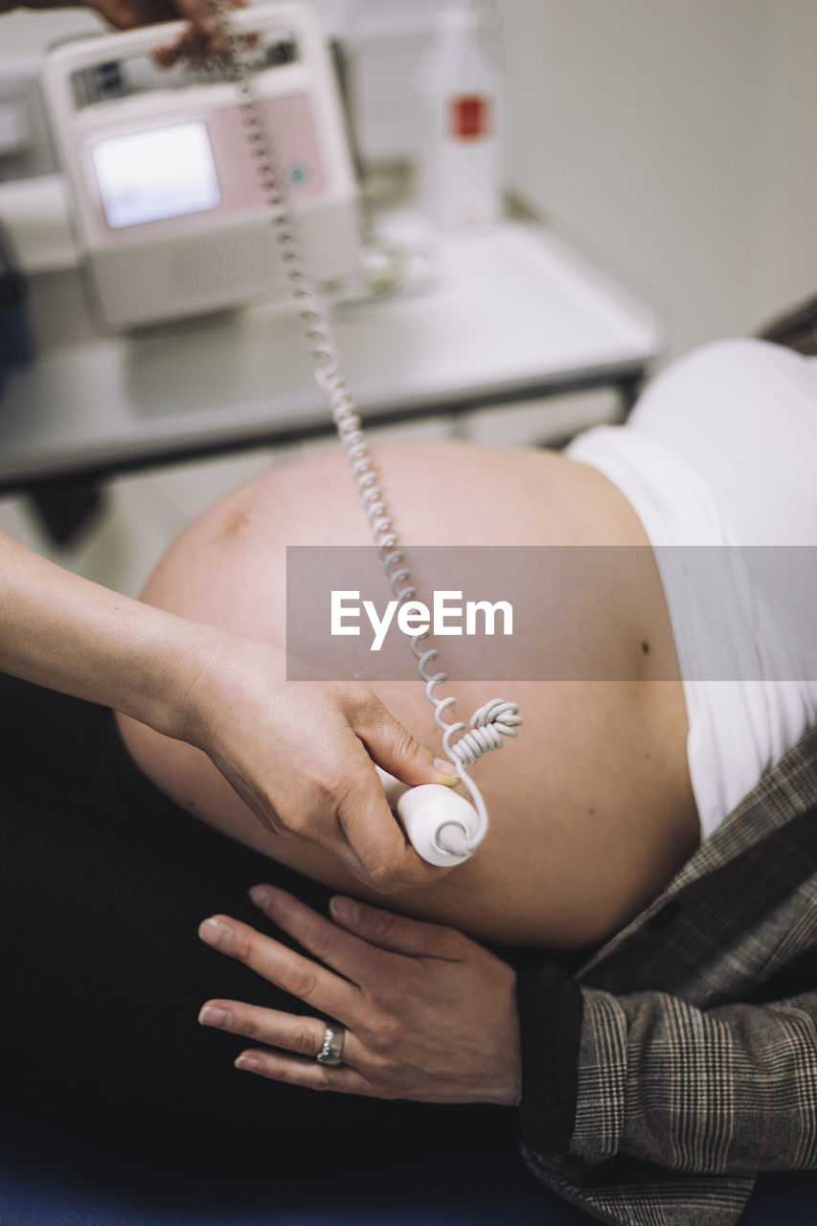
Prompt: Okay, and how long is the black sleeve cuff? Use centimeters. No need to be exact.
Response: My estimate is 10 cm.

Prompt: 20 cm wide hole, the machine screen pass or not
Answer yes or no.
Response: yes

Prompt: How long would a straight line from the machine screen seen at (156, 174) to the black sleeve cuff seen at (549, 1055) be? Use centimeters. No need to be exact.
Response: Just about 72 cm.

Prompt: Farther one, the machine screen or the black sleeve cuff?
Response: Probably the machine screen.

